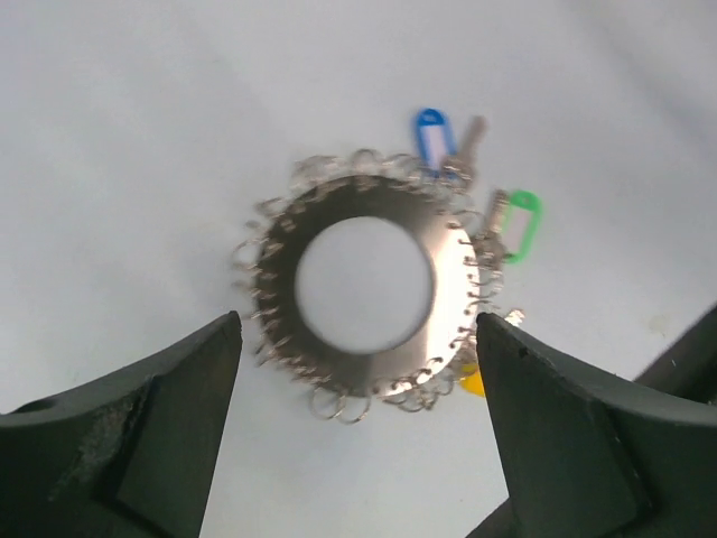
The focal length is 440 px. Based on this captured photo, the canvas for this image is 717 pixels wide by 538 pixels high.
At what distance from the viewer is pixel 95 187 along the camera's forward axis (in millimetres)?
276

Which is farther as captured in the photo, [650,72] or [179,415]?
[650,72]

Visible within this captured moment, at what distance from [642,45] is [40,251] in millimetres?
417

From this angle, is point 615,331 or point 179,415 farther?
point 615,331

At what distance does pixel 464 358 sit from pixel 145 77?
27.4 cm

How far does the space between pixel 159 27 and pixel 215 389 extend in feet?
0.878

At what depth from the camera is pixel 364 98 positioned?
0.285 m

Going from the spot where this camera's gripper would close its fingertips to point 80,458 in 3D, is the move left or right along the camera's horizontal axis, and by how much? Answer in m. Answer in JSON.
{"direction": "left", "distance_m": 0.041}

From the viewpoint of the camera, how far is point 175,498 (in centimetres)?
9.8

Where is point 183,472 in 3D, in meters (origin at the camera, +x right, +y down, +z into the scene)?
(-0.042, 0.047, 0.102)

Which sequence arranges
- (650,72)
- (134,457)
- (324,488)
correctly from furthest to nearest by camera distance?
(650,72)
(324,488)
(134,457)

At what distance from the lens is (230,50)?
285mm

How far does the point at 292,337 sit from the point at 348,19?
21.2cm

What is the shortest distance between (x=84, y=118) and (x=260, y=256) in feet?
0.476

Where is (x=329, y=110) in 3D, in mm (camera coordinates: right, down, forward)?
(-21, -105, 284)

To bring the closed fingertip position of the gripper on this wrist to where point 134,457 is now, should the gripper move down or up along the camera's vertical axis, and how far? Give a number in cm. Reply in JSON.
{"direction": "down", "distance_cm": 1.7}

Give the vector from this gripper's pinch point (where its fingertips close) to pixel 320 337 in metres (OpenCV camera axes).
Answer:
(-0.024, 0.023, 0.125)

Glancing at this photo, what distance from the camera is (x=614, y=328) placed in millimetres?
282

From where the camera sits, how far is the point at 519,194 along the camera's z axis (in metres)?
0.284

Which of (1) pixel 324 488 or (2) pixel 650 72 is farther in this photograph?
(2) pixel 650 72

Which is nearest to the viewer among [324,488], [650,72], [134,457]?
[134,457]

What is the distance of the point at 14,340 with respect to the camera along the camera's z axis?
0.269 m

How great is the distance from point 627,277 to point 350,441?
20.8 centimetres

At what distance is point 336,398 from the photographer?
273 millimetres

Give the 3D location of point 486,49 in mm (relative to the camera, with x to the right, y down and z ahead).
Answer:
(83, -149, 290)

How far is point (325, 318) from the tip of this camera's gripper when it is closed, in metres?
0.129

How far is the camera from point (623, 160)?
28.8 cm
